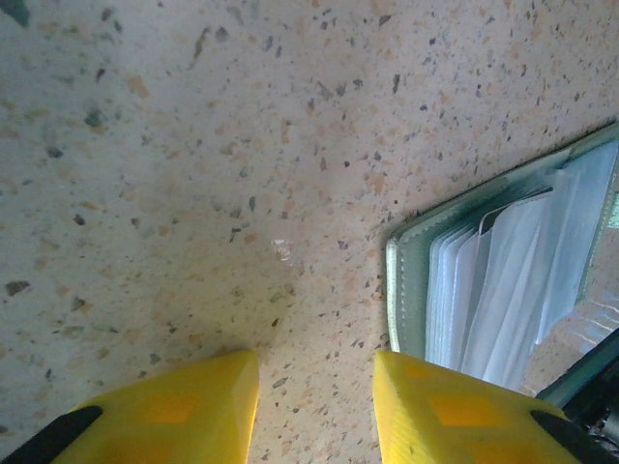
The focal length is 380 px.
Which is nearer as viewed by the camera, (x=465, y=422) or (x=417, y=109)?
(x=465, y=422)

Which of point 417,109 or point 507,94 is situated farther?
point 507,94

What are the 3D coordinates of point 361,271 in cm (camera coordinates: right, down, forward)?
(1.4, 1.1, 10.6)

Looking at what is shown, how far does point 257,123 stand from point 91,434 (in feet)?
0.194

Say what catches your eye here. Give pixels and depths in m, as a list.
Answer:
- speckled beige tabletop (146, 146): 0.063 m

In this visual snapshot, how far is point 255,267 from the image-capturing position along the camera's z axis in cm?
8.4

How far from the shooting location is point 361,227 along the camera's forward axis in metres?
0.100

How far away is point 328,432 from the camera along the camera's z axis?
123 mm

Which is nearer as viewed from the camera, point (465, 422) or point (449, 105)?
point (465, 422)

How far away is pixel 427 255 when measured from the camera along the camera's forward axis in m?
0.111

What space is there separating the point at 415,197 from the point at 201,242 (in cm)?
6.3

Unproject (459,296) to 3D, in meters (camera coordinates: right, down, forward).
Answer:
(0.046, 0.020, 0.115)

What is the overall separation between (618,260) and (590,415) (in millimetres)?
197

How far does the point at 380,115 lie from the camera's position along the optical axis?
0.298ft

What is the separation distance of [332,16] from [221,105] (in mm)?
30

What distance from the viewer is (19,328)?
0.061 metres

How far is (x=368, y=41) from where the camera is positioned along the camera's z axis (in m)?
0.082

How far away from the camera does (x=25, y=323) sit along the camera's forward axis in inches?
2.40
